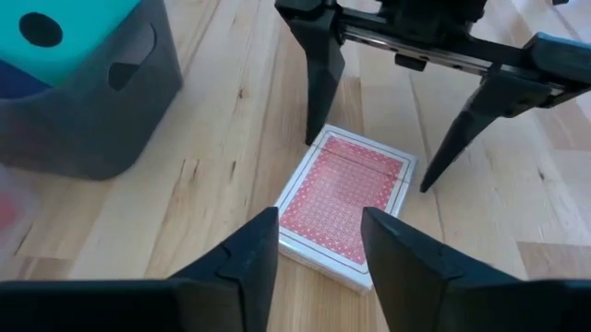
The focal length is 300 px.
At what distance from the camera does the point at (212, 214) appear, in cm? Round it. 19 centimeters
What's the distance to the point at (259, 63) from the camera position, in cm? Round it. 28 centimeters
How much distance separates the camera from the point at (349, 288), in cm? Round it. 17 centimeters
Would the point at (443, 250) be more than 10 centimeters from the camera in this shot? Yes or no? no
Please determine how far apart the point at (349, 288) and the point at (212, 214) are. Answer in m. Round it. 0.09 meters
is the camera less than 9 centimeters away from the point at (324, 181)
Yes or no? no
